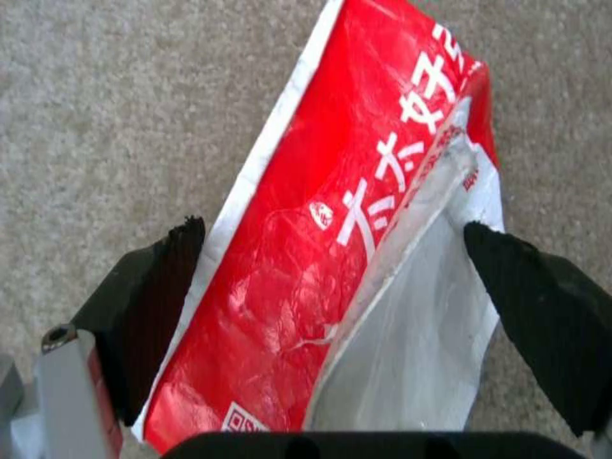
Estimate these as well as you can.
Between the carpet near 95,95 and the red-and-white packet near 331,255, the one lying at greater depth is the carpet.
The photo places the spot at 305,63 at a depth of 13.9cm.
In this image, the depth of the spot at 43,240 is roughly 15.9cm.
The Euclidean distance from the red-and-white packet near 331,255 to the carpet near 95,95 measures 13.9cm.
